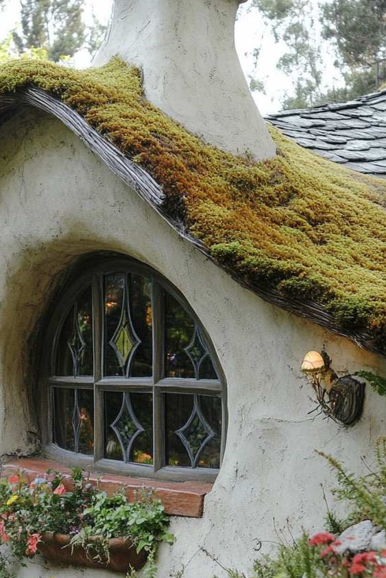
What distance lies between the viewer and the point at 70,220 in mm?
4016

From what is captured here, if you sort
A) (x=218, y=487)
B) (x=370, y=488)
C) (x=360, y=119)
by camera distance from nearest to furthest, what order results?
(x=370, y=488) < (x=218, y=487) < (x=360, y=119)

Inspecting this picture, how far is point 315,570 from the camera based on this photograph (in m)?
2.26

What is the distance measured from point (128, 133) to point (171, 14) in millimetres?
1130

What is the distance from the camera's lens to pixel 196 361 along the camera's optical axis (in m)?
3.75

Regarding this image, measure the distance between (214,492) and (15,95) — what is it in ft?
7.90

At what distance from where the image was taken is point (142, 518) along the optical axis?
3341 mm

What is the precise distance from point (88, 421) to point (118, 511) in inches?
41.3

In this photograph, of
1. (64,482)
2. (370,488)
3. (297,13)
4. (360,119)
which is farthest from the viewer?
(297,13)

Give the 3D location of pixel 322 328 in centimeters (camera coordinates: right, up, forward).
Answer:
(58, -18, 306)

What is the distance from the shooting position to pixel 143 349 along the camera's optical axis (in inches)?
159

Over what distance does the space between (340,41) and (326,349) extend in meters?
13.7

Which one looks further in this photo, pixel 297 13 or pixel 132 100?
pixel 297 13

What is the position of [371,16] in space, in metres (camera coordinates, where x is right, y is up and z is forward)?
(3.68, 5.60, 14.68)

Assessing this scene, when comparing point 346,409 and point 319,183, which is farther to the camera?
point 319,183

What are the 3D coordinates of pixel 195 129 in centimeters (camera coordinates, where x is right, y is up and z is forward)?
(1, 88, 386)

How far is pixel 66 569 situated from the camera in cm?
380

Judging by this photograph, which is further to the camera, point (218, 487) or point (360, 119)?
point (360, 119)

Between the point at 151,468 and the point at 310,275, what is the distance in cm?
164

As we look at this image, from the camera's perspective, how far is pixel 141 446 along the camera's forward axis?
4.01 metres

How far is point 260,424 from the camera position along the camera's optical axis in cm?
319

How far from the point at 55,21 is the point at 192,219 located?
14469mm

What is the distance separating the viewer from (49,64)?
12.5 ft
